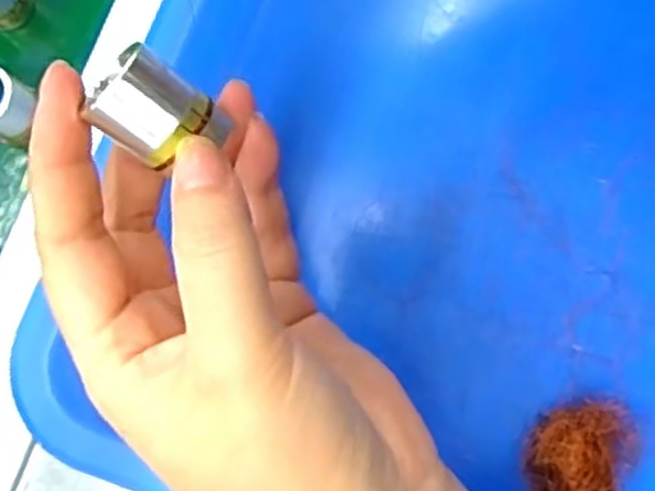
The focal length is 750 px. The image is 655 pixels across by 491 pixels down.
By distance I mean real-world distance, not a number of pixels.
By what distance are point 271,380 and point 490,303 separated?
12.7 centimetres

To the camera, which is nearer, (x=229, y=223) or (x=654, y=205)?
(x=229, y=223)

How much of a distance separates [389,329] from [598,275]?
0.080 metres

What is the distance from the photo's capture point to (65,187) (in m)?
0.189

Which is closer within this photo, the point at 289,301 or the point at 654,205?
the point at 289,301

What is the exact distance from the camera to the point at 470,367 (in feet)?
0.888

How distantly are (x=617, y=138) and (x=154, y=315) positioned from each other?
0.609ft

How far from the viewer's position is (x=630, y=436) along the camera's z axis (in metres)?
0.256

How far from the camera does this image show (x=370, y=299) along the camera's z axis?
0.277 m

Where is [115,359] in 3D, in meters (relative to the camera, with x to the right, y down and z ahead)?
(-0.051, 0.028, 0.190)

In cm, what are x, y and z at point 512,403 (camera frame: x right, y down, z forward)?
(6.6, 5.7, 26.6)

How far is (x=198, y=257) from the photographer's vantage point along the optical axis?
0.173 m

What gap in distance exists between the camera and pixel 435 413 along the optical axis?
0.268m

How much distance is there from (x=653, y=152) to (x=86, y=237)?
8.15 inches

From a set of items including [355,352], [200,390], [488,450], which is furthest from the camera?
[488,450]

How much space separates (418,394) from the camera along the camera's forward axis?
270mm

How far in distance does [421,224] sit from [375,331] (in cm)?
4.3

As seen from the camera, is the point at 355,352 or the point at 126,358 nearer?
the point at 126,358

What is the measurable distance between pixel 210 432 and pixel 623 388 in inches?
6.33

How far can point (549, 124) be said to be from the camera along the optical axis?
0.281 meters

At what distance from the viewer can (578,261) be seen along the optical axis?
270 millimetres

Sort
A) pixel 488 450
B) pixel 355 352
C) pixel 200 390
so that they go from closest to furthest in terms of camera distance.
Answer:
pixel 200 390
pixel 355 352
pixel 488 450

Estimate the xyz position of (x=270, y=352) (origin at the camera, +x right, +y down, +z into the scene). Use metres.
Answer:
(-0.012, 0.024, 0.170)
